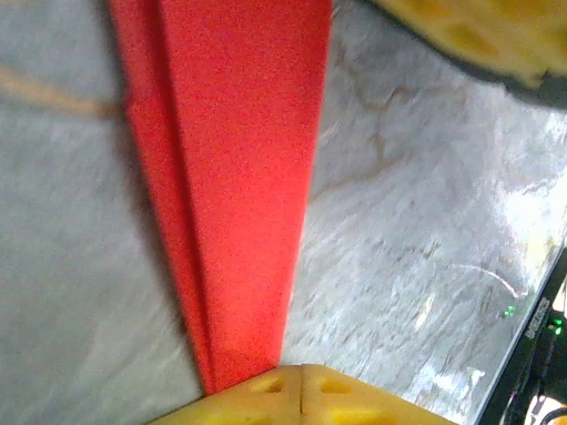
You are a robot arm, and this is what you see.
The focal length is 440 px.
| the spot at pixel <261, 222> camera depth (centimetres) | 8 |
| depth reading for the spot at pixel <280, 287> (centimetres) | 9 |
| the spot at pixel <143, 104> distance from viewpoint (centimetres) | 6 |
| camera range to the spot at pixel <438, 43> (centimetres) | 8 |
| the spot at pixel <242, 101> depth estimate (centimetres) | 7 |
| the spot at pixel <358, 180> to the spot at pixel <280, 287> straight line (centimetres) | 3 |
